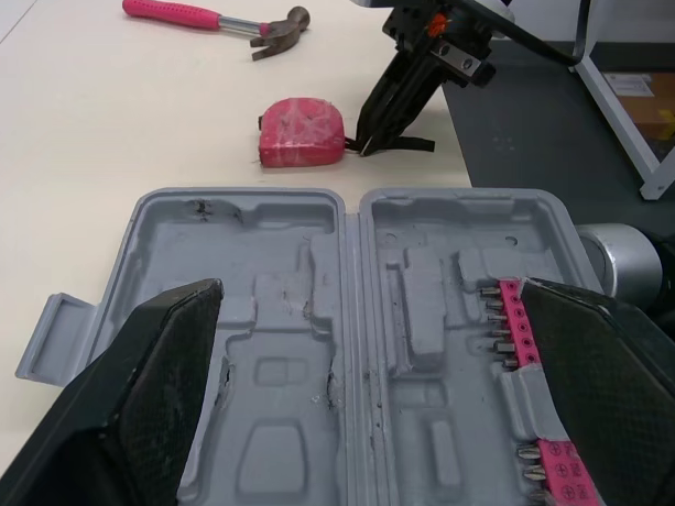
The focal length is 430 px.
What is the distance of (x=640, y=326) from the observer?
0.07 meters

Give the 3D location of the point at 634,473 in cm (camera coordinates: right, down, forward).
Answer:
(4.5, 3.3, 6.5)

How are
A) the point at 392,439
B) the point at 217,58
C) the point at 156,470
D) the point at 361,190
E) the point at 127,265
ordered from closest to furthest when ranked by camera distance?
the point at 156,470 < the point at 392,439 < the point at 127,265 < the point at 361,190 < the point at 217,58

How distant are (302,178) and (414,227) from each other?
3.39 inches

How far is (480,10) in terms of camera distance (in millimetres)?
220

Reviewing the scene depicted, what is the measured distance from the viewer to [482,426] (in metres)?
0.19

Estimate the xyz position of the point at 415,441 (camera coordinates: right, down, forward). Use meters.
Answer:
(0.033, 0.080, 0.183)

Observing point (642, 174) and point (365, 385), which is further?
point (642, 174)

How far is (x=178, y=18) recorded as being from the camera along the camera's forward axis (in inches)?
16.16

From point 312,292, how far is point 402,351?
0.06m

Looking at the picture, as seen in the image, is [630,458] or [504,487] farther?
[504,487]

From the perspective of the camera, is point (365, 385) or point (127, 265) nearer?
point (365, 385)

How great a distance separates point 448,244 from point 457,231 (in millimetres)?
12

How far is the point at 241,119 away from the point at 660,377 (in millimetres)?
322

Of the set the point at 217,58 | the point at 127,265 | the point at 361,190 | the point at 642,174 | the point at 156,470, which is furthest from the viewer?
the point at 642,174

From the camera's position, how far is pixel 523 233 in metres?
0.25

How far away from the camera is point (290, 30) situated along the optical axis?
0.38 meters

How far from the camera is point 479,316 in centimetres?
21.9

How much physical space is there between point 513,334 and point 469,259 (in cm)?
4.7

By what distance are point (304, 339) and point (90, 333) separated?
0.10 meters

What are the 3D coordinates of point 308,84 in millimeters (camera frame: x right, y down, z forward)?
(-24, -141, 360)

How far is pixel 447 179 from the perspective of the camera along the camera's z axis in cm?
29.2

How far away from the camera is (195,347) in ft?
0.26
